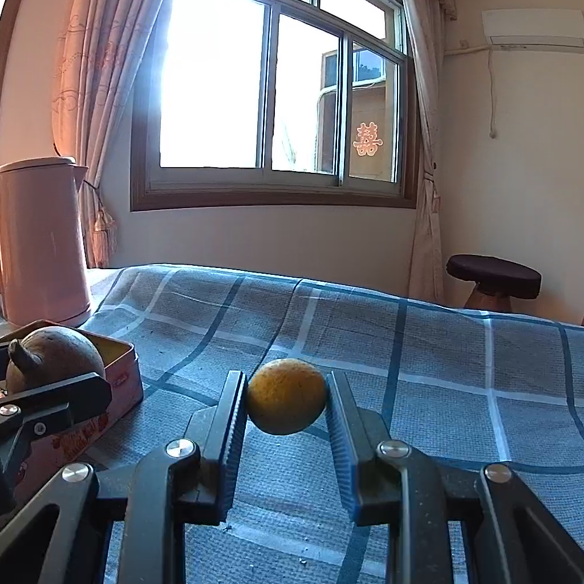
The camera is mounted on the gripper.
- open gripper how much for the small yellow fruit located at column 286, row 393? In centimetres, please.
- 2.5 centimetres.
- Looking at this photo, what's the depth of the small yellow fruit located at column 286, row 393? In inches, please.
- 4.1 inches.
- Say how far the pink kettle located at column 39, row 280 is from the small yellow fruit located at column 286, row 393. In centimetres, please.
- 42.0 centimetres.
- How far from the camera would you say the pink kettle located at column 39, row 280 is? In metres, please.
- 0.376 metres.
